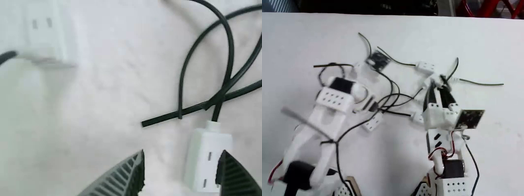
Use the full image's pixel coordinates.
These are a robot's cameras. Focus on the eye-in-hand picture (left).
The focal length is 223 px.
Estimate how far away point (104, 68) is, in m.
0.169
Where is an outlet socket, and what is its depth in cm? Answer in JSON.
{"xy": [205, 164], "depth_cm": 17.5}
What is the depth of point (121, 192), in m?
0.099
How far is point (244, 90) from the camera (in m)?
0.164
